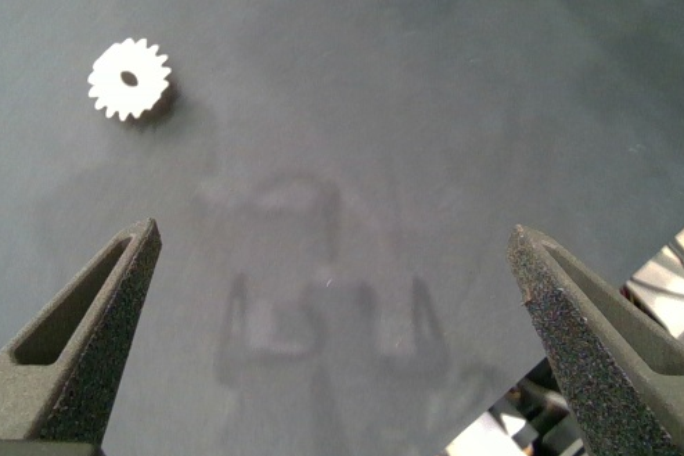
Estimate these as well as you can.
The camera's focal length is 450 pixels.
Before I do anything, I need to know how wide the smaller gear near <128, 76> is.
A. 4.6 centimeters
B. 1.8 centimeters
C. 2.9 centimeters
A. 4.6 centimeters
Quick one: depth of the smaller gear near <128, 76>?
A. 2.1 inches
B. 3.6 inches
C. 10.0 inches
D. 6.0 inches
C. 10.0 inches
